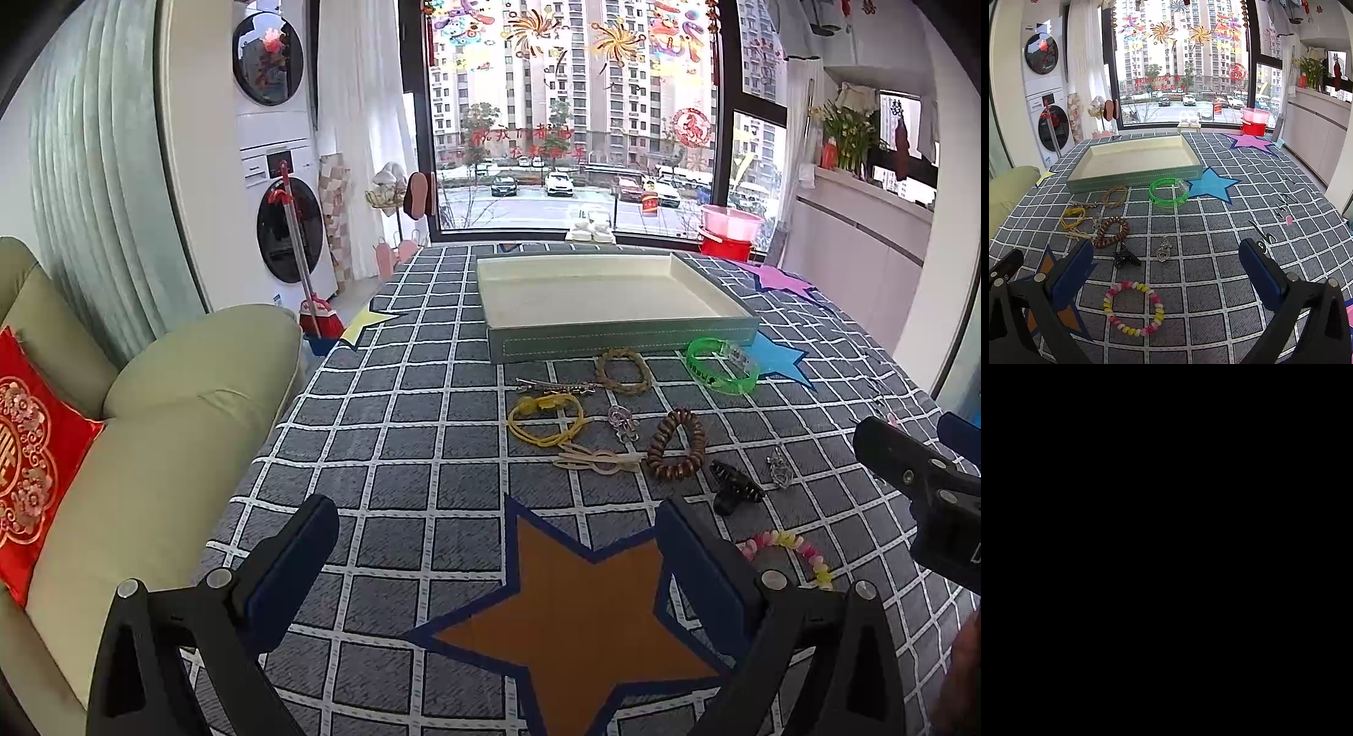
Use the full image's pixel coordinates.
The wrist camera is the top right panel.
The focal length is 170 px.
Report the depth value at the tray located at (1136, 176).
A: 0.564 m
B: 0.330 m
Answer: B: 0.330 m
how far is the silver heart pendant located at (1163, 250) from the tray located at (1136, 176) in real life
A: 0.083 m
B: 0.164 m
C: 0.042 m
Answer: B: 0.164 m
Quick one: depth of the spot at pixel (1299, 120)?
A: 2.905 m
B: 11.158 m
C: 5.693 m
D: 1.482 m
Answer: D: 1.482 m
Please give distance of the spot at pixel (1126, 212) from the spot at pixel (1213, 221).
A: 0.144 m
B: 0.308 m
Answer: A: 0.144 m
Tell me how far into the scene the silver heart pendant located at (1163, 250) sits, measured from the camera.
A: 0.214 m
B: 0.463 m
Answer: A: 0.214 m
